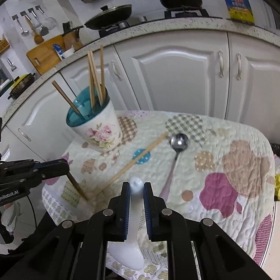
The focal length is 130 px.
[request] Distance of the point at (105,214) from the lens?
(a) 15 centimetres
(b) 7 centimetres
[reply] (b)
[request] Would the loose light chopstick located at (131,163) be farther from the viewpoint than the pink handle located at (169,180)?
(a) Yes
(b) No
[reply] (a)
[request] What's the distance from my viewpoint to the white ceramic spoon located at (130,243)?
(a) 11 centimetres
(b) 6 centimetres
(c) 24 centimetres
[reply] (a)
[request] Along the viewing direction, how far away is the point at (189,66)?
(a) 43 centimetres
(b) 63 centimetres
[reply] (a)
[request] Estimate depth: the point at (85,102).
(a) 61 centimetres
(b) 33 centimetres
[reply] (b)
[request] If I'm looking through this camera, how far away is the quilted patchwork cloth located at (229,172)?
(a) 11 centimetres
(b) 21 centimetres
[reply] (b)
